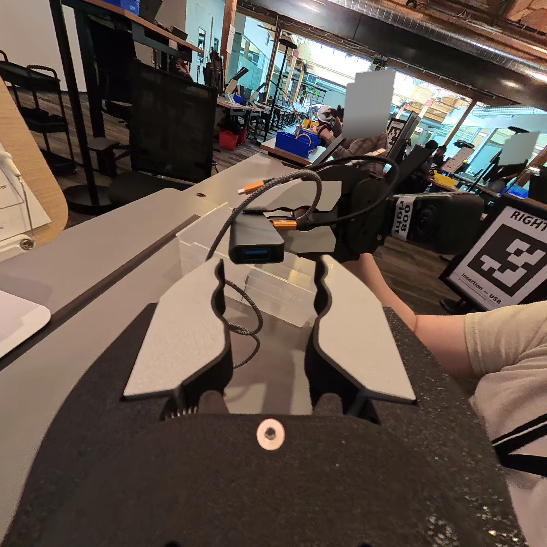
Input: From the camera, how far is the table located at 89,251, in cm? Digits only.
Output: 45.1
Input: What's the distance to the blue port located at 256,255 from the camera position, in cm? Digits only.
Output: 11.2
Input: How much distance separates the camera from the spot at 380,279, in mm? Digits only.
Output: 374
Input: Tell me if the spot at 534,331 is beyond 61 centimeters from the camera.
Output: No
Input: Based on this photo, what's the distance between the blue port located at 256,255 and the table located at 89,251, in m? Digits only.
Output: 0.491
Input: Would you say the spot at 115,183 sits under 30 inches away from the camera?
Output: No
